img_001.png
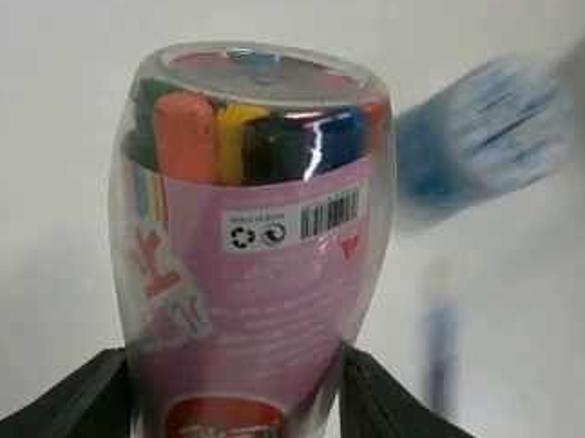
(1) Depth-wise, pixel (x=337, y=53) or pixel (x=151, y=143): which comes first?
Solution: pixel (x=151, y=143)
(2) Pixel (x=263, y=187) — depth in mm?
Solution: 108 mm
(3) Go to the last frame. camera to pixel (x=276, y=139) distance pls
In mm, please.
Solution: 106 mm
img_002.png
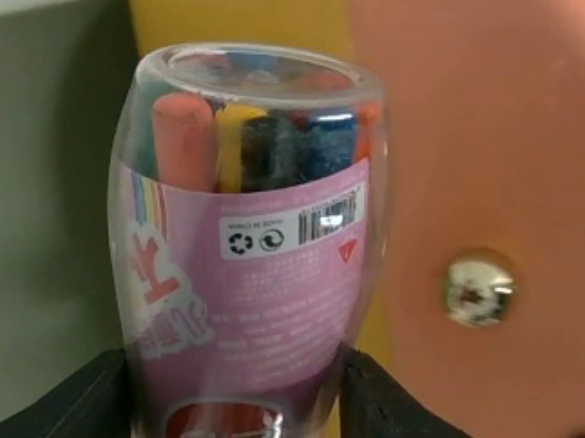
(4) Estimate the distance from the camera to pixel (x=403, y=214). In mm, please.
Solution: 208 mm
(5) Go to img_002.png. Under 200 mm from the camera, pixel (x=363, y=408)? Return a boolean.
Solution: true
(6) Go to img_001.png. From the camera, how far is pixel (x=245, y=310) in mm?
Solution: 116 mm
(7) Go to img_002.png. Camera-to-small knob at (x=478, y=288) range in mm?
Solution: 192 mm
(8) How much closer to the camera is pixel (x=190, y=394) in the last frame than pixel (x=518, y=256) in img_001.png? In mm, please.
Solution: 277 mm
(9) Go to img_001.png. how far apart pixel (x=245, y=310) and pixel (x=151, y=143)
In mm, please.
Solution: 31 mm
